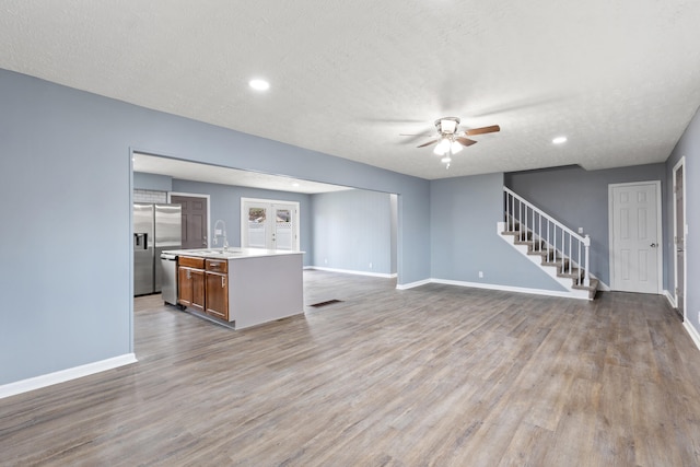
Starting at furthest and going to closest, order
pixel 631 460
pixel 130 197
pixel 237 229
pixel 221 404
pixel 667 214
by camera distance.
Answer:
1. pixel 237 229
2. pixel 667 214
3. pixel 130 197
4. pixel 221 404
5. pixel 631 460

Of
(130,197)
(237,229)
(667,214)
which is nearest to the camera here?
(130,197)

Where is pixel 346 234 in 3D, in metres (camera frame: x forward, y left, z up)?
(9.94, 0.11, -0.03)

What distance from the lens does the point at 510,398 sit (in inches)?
99.0

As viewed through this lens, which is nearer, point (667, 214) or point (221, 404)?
point (221, 404)

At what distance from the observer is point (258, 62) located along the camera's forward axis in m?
2.51

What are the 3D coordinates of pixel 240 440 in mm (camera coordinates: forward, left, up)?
(2035, 664, -1249)

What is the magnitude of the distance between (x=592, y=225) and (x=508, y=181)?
1.88 metres

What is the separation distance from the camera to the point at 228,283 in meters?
4.25

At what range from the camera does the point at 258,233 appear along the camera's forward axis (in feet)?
32.1

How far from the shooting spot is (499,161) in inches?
233

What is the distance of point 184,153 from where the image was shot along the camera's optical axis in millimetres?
3635

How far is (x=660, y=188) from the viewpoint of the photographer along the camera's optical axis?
623 cm

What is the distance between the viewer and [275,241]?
1017 cm

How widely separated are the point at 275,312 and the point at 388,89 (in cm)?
329

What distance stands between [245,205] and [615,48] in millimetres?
8521

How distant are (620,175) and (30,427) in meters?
8.96

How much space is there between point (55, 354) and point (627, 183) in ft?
29.2

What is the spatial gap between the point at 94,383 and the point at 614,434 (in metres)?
3.82

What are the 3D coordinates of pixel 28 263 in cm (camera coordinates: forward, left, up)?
(270, 257, -24)

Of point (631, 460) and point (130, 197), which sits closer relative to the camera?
point (631, 460)

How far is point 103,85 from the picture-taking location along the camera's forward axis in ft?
9.44
